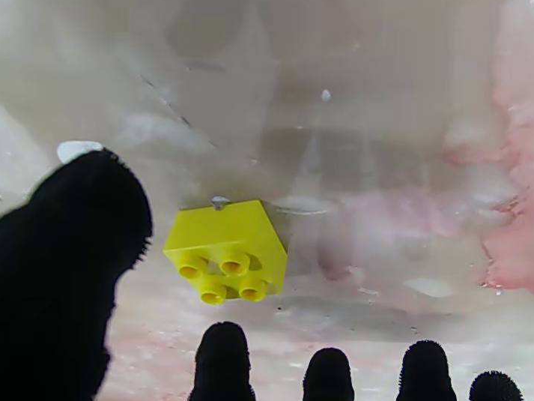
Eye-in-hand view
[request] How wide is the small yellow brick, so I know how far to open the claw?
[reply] Approximately 4.6 cm.
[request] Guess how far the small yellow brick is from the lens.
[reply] Approximately 13.9 cm.
